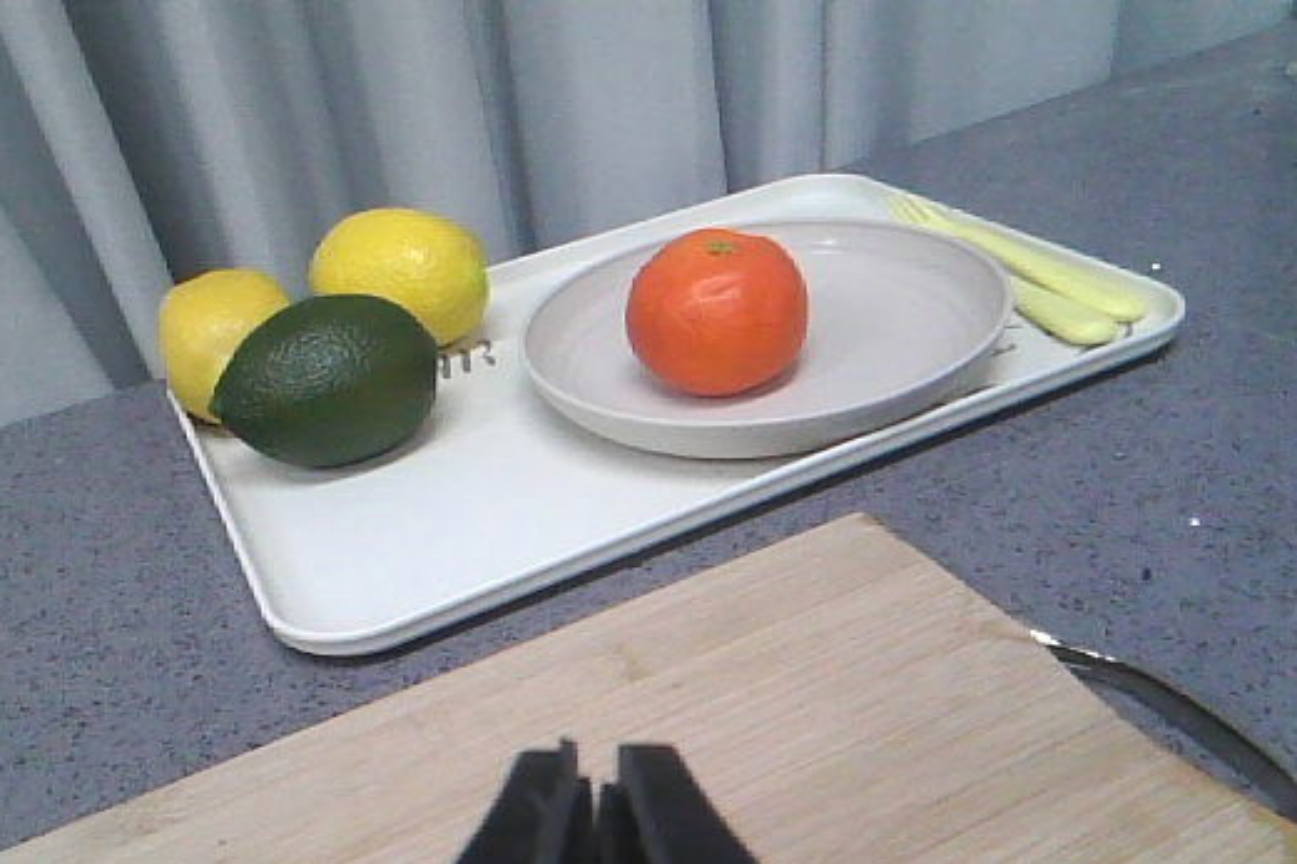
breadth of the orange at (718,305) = 7.0 cm
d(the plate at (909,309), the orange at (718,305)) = 12.1 cm
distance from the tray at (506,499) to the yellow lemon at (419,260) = 13.8 cm
